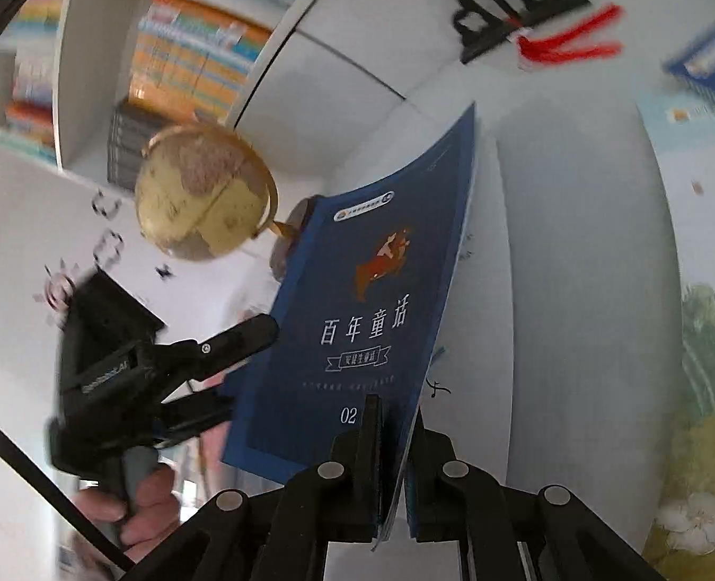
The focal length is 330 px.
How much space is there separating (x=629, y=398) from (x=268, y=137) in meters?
0.512

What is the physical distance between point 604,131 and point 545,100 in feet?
0.195

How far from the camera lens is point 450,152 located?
0.594 ft

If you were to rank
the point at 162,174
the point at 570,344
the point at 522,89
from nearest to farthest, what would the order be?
the point at 570,344, the point at 522,89, the point at 162,174

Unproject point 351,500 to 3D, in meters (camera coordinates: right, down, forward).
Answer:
(-0.002, 0.051, 0.069)

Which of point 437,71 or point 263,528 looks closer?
point 263,528

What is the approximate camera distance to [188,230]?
34.1 centimetres

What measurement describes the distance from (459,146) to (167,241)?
340 millimetres

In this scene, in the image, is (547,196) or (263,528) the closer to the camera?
(263,528)

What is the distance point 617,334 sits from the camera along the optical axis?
0.087 m

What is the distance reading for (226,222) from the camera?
35.9 centimetres

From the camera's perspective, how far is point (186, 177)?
315mm

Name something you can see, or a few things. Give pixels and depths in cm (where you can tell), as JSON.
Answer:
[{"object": "globe", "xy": [201, 195], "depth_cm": 32.6}, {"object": "bookshelf", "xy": [185, 52]}]

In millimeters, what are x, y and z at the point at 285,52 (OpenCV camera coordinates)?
(-96, -300, 324)

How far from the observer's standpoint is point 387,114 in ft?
1.288

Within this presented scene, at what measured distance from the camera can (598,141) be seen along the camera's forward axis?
11.7 centimetres

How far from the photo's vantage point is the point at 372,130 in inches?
16.30

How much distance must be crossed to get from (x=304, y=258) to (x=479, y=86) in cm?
21.1
